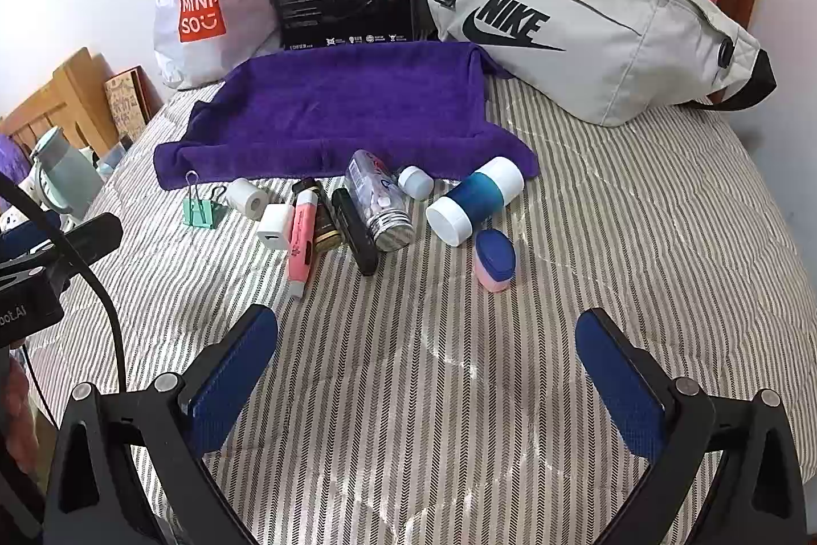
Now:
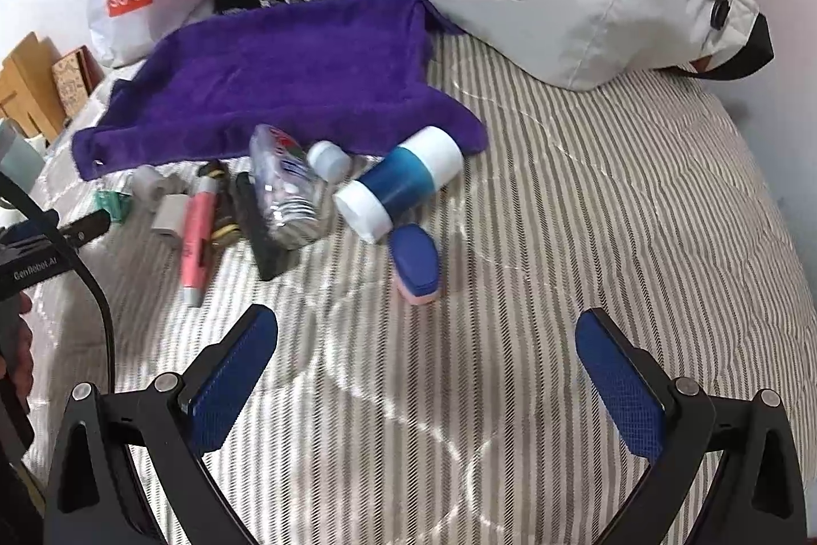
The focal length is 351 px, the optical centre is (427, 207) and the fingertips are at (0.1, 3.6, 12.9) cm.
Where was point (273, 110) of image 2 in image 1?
[355, 139]
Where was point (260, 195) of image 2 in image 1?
[360, 207]
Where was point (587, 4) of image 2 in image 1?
[616, 55]
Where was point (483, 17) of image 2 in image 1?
[530, 64]
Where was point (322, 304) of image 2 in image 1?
[416, 292]
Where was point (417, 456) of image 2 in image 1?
[496, 411]
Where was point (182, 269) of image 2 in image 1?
[289, 266]
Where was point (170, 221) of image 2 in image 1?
[275, 226]
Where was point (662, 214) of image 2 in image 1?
[679, 226]
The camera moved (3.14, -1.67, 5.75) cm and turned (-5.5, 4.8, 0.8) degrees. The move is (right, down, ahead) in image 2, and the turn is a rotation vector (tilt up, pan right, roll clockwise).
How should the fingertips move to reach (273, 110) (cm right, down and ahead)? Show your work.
Same point in image 1: (355, 139)
Lens distortion: too large to triangulate
Depth by eye ~ 21.7 cm
Right of the camera ~ -10.5 cm
Down from the camera ~ -6.6 cm
Offset = (right, down, depth) - fingertips = (-10.5, -6.6, 21.7) - (0.1, 3.6, 12.9) = (-10.6, -10.2, 8.8) cm
Between the fingers? no
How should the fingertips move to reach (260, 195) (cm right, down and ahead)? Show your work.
Same point in image 1: (360, 207)
Lens distortion: too large to triangulate
Depth by eye ~ 19.5 cm
Right of the camera ~ -10.1 cm
Down from the camera ~ -0.7 cm
Offset = (right, down, depth) - fingertips = (-10.1, -0.7, 19.5) - (0.1, 3.6, 12.9) = (-10.2, -4.3, 6.6) cm
Between the fingers? no
